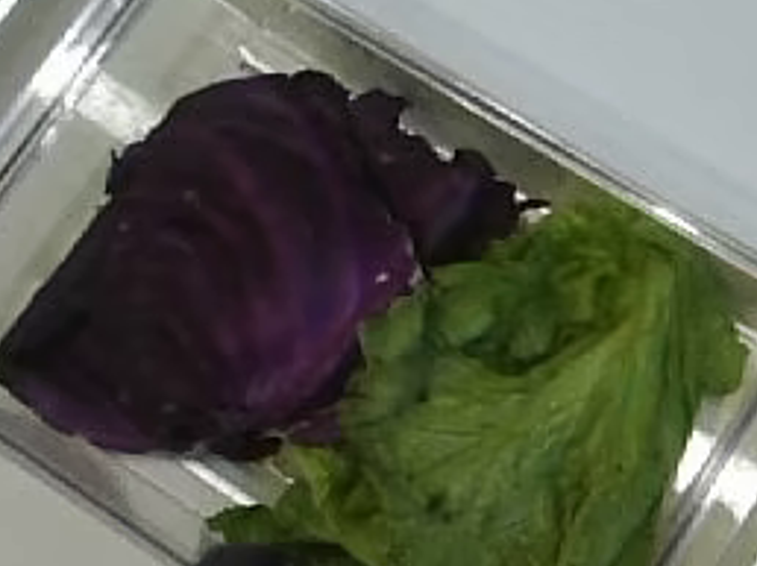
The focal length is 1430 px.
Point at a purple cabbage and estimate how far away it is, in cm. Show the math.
Pixel: (277, 206)
Opposite edges: (85, 435), (399, 106)
Size in the image = √((399 − 85)² + (435 − 106)²) = 455 px
Real size ≈ 11.9 cm
Distance = focal length × real size / size in the image = 1430 × 11.9 / 455 = 37.4 cm
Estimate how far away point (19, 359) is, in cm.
38.0
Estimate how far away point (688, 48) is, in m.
0.407
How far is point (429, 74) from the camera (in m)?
0.387
